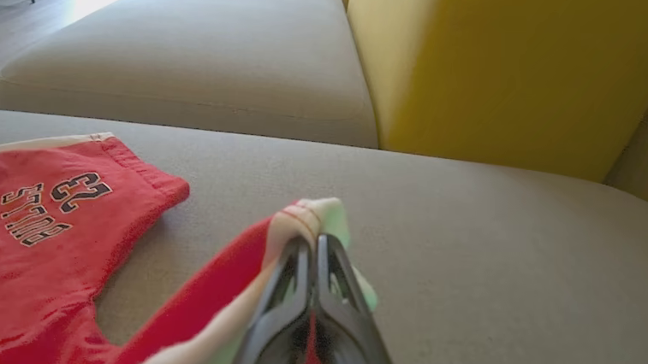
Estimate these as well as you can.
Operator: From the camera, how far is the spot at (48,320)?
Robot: 0.185 m
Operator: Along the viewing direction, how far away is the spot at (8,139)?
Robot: 0.346 m
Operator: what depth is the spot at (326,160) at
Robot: 0.393 m
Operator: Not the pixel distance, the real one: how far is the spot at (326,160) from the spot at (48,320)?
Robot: 0.259 m
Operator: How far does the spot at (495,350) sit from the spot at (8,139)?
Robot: 0.402 m
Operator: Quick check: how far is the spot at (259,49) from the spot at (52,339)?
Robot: 0.608 m
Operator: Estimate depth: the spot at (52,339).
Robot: 0.180 m
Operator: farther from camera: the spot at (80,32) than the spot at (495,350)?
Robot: yes
